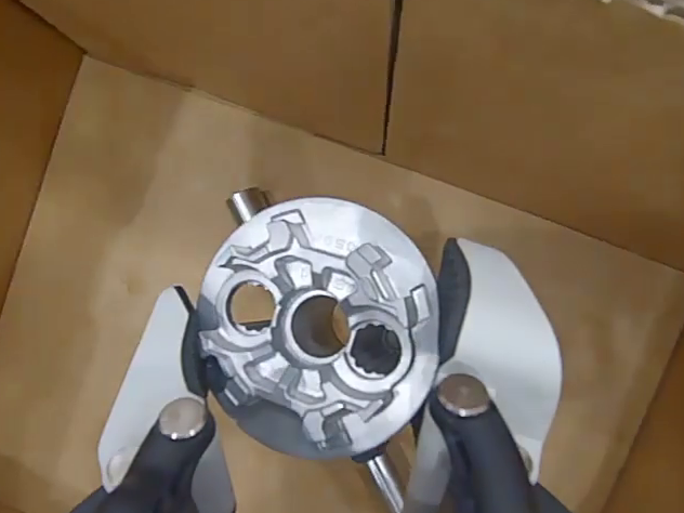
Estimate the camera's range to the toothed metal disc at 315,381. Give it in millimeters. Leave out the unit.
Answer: 99
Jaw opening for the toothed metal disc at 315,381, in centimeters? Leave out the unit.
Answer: 5
